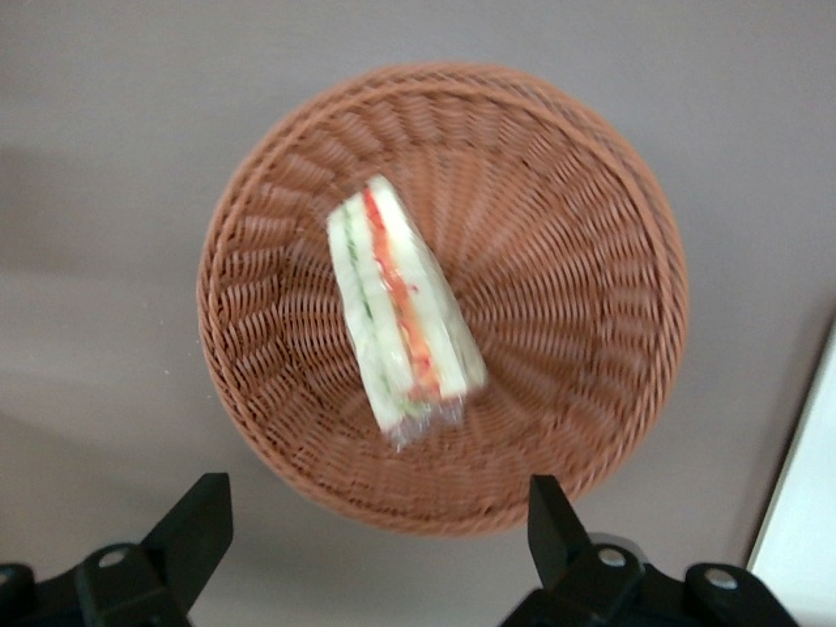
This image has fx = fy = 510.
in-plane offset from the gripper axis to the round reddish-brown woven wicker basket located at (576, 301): 11.6 cm right; 3.6 cm up.
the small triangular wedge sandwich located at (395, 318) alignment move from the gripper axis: 0.1 cm left; 3.8 cm up.
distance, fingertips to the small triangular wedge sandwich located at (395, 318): 10.7 cm.
